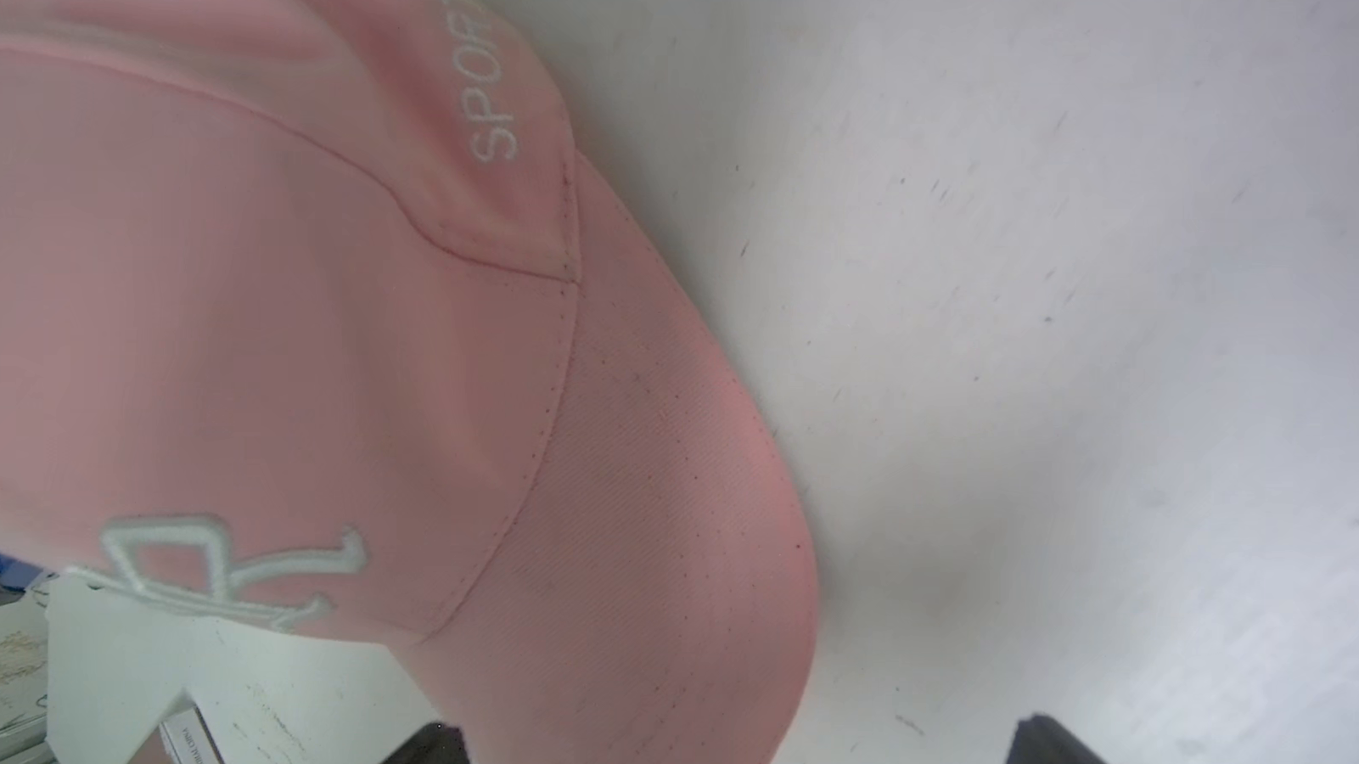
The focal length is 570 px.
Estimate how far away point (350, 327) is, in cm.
10.4
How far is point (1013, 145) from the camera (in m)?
0.11
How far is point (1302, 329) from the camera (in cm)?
9.6
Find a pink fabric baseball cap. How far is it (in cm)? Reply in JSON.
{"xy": [339, 384], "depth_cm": 10.4}
